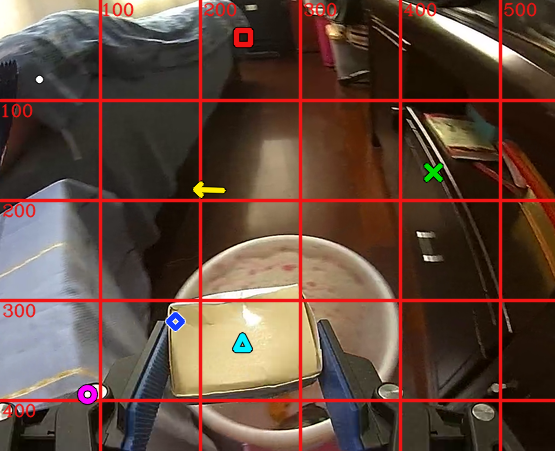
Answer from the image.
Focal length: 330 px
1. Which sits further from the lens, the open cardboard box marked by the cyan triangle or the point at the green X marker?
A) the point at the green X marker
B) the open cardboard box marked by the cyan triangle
A)
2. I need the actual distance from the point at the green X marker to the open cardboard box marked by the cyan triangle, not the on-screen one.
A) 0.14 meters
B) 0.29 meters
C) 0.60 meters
C)
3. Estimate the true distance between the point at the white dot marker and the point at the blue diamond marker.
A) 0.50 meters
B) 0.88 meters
A)
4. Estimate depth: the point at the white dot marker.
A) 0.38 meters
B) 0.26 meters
A)
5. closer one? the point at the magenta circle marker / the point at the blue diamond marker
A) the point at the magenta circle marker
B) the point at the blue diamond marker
A)
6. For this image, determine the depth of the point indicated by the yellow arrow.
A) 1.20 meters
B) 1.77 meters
A)
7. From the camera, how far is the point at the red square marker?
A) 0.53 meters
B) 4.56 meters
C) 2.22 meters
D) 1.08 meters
C)
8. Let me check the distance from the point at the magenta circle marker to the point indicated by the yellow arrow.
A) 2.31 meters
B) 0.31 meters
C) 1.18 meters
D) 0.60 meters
C)
